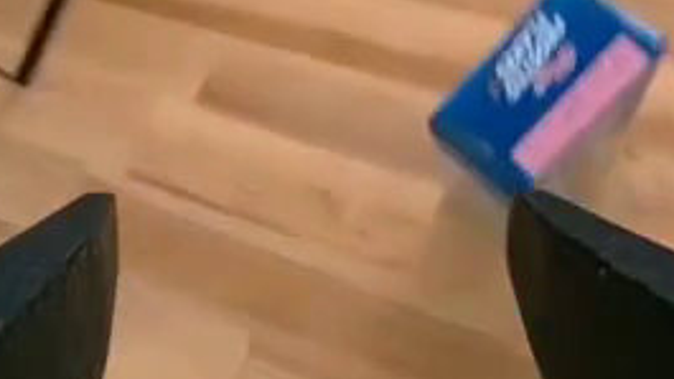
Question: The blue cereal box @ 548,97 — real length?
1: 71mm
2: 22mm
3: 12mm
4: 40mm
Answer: 1

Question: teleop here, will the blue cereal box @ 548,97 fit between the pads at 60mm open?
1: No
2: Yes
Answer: 2

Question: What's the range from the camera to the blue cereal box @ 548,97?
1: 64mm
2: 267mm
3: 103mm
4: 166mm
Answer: 2

